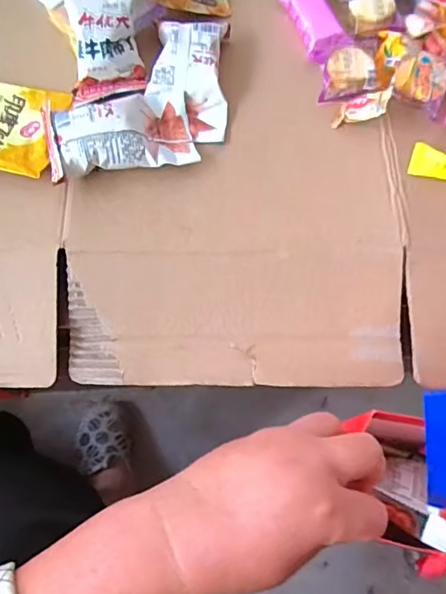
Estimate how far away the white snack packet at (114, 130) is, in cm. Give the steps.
Edge pixels: (48, 142), (187, 126)
Actual size: about 12.3 cm
Size in the image = sqrt((187 - 48)^2 + (142 - 126)^2) = 140 px
Focal length: about 490 px
Depth = focal length * actual size / size in the image = 490 * 12.3 / 140 = 43.0 cm
